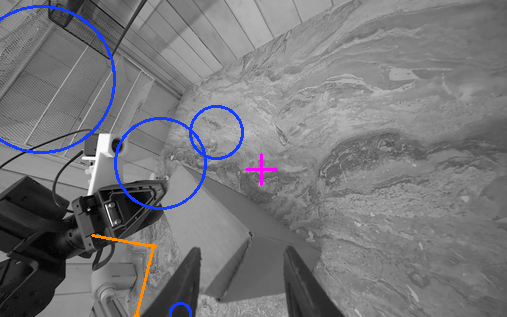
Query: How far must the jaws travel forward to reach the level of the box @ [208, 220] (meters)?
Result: 0.056 m
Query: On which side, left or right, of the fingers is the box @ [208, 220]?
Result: left
